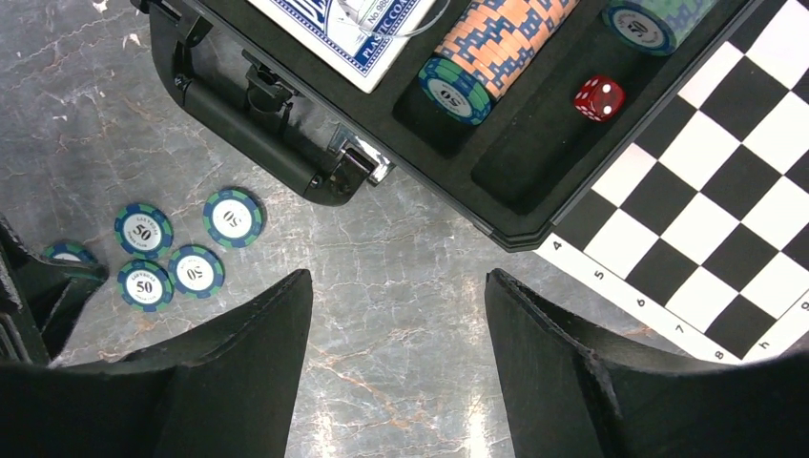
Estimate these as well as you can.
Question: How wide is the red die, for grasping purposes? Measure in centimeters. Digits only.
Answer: 2.2

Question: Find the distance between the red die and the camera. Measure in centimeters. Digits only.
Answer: 21.0

